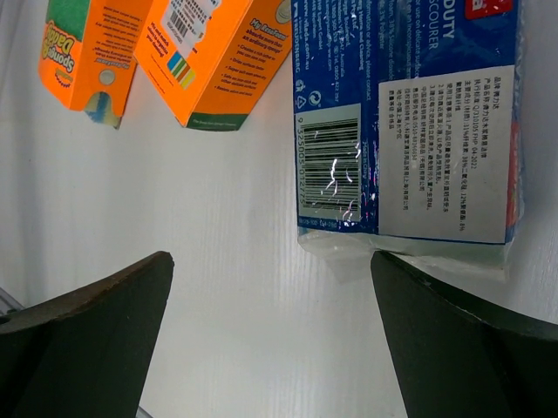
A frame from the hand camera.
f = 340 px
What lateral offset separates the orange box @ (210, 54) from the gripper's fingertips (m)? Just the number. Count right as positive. -0.032
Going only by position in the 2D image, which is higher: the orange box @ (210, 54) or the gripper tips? the orange box @ (210, 54)
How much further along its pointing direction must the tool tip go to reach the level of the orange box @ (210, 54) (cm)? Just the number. 9.7
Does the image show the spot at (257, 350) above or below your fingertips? below
